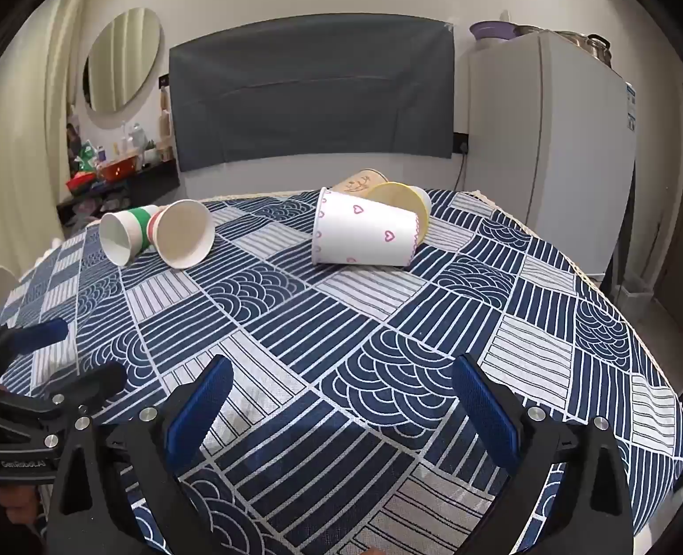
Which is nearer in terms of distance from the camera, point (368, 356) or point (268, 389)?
point (268, 389)

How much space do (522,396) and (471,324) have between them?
0.073m

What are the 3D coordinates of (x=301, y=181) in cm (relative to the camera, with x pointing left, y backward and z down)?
(16.0, -103.5, -38.7)

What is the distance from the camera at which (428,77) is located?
0.787m

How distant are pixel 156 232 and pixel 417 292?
26.3 centimetres

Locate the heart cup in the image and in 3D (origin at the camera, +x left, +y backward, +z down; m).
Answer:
(364, 234), at (-0.019, -0.228, -0.037)

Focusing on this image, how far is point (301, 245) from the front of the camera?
30.4 cm

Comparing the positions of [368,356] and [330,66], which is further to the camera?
[330,66]

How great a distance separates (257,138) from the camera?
0.930 metres

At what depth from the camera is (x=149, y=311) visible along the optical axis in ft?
0.672

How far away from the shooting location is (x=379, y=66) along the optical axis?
0.774m

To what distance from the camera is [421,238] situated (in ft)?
0.900

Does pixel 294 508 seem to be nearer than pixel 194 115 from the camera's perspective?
Yes

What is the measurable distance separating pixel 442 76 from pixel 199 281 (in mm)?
1084

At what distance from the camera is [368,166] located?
0.996m

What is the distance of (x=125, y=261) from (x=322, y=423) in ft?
1.108

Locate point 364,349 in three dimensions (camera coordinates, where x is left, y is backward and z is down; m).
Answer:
(-0.015, -0.176, 0.048)

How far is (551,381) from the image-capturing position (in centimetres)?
13.6
